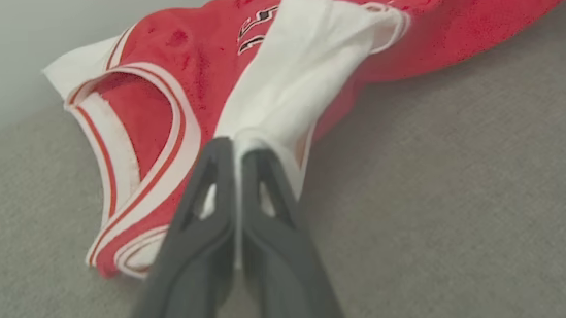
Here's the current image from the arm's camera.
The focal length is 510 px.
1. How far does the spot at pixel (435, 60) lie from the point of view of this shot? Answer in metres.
Around 0.326 m.
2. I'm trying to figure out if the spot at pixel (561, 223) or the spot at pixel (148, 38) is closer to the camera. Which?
The spot at pixel (561, 223).
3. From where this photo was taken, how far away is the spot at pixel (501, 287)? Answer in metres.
Around 0.233 m.
